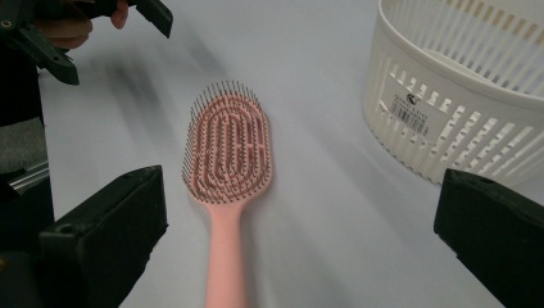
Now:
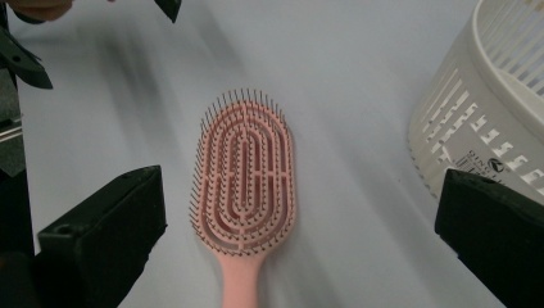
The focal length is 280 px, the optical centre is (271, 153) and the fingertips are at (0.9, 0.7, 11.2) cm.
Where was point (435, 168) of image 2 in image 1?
[381, 124]
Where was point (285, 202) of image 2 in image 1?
[262, 165]
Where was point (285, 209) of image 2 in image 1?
[262, 170]
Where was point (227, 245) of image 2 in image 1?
[214, 197]
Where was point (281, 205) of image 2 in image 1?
[259, 167]
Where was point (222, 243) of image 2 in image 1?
[210, 196]
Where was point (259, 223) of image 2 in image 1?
[241, 181]
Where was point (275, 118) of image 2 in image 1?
[252, 105]
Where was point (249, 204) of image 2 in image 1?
[232, 168]
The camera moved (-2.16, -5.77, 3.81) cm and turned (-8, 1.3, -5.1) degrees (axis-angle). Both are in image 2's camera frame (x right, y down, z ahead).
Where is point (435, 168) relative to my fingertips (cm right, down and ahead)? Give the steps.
Same point in image 1: (381, 124)
Lens distortion: small
Without the rotation = (381, 124) rotated by (8, -1.3, 5.1) degrees = (380, 94)
Parallax in y = 94 - 168 = -74 px
Pixels from centre = 94 - 153 = -59 px
Depth = (focal length * move down - pixels from centre * move ahead) / parallax = (280 * (-5.77) - (-59) * 3.81) / (-74) = (-1615.6 - (-224.79)) / (-74) = -1390.81 / (-74) = 18.8 cm
Right of the camera = (x - centre x) * depth / focal length = (435 - 271) * 18.8 / 280 = 11.0 cm
Down from the camera = (y - centre y) * depth / focal length = (168 - 153) * 18.8 / 280 = 1.0 cm
From the fingertips = (right, down, depth) - fingertips = (11.0, 1.0, 18.8) - (0.9, 0.7, 11.2) = (10.1, 0.3, 7.6) cm
Between the fingers? no
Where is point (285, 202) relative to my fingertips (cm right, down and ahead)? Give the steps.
Same point in image 1: (262, 165)
Lens distortion: small
Without the rotation = (262, 165) rotated by (8, -1.3, 5.1) degrees = (256, 125)
Parallax in y = 125 - 202 = -77 px
Pixels from centre = 125 - 153 = -28 px
Depth = (focal length * move down - pixels from centre * move ahead) / parallax = (280 * (-5.77) - (-28) * 3.81) / (-77) = (-1615.6 - (-106.68)) / (-77) = -1508.92 / (-77) = 19.6 cm
Right of the camera = (x - centre x) * depth / focal length = (285 - 271) * 19.6 / 280 = 1.0 cm
Down from the camera = (y - centre y) * depth / focal length = (202 - 153) * 19.6 / 280 = 3.4 cm
From the fingertips = (right, down, depth) - fingertips = (1.0, 3.4, 19.6) - (0.9, 0.7, 11.2) = (0.1, 2.7, 8.4) cm
Between the fingers? no
